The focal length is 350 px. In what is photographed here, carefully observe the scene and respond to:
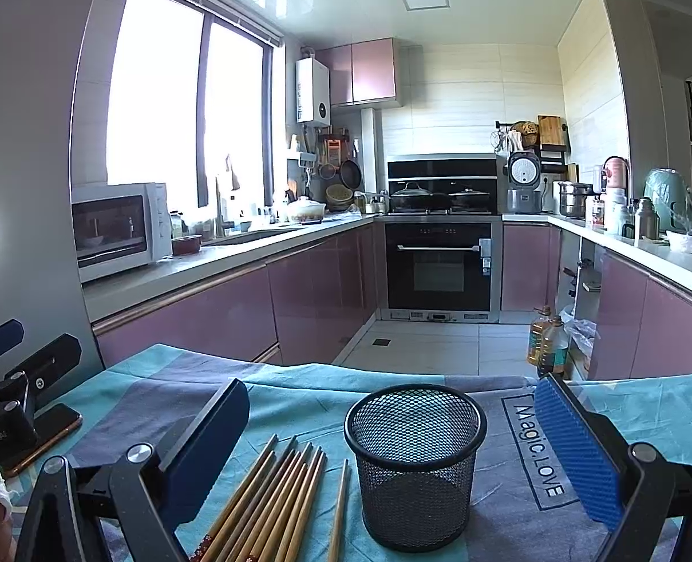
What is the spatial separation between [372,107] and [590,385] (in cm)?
279.0

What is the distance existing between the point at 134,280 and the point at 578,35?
2.686 m

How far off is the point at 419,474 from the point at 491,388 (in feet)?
0.782

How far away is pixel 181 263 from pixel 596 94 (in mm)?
2296

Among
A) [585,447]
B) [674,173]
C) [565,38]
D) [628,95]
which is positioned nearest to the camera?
[585,447]

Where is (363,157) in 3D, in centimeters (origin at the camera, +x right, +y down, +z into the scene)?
(13.1, -102.6, 280.9)

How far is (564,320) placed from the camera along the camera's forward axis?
1.533m

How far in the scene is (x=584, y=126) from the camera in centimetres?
180.7

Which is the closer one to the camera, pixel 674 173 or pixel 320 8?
pixel 674 173

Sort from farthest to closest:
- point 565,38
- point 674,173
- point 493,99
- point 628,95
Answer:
point 493,99 → point 565,38 → point 628,95 → point 674,173

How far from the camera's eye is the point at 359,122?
274.8 centimetres

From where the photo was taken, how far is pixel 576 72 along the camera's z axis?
176.1cm

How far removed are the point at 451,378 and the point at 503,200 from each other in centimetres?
238.9

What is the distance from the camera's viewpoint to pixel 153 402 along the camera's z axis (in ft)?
1.250

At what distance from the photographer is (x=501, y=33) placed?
201.0 cm

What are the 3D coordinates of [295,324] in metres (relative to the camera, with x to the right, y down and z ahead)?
(-0.211, 0.178, 1.431)

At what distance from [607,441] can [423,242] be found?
236.6 cm

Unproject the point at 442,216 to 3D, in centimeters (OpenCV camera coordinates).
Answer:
(64.0, -43.7, 226.4)

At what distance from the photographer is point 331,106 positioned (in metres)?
2.594

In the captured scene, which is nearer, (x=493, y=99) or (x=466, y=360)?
(x=466, y=360)

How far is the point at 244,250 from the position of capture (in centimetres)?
110.5

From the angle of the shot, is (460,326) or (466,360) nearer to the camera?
(466,360)

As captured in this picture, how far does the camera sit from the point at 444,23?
1976mm
